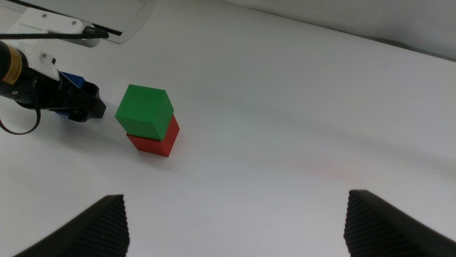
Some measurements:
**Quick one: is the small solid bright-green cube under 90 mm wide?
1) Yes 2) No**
1)

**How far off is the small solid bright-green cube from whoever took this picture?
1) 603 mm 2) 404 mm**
2)

